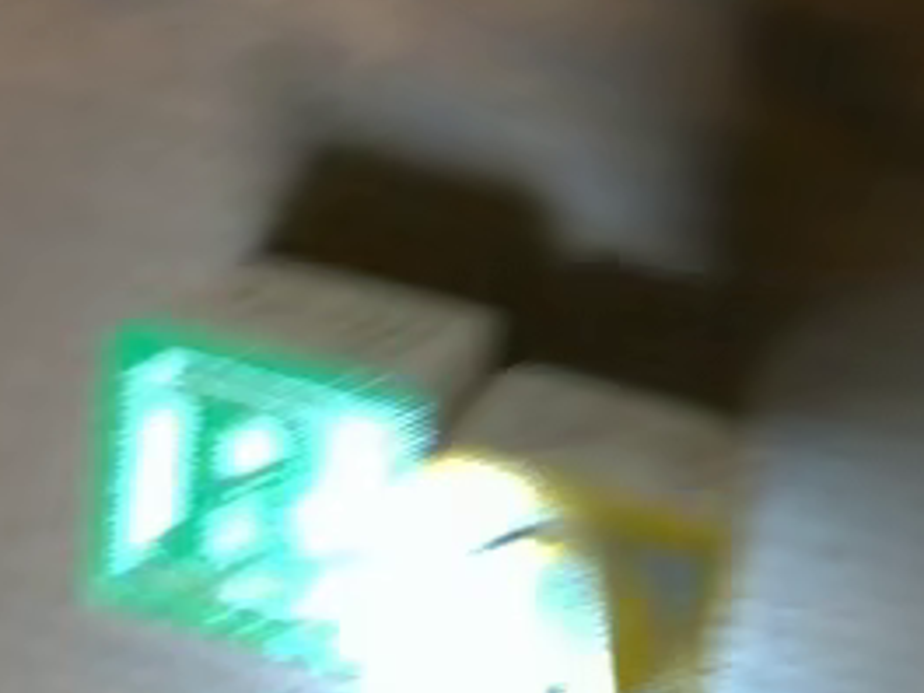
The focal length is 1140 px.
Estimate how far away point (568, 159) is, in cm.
12.2
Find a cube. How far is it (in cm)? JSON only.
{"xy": [281, 393], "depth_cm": 10.0}
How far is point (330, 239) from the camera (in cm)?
12.8
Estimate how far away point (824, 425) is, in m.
0.127
